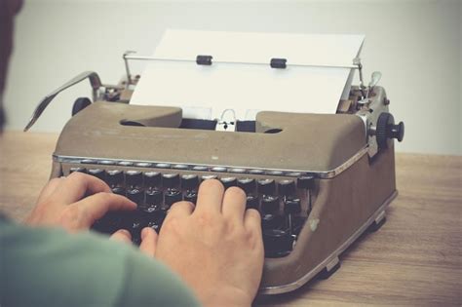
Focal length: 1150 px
Which one is more distant from the lens: the white sheet of paper seen at (246, 75) or the typewriter seen at (264, 164)? -> The white sheet of paper.
In actual size, not how it looks in the picture, is the typewriter keyboard seen at (185, 182) or the typewriter seen at (264, 164) bigger? -> The typewriter.
Tell me the distance from the viewpoint to the typewriter keyboard seen at (185, 182). Use cm. -> About 102.3 cm.
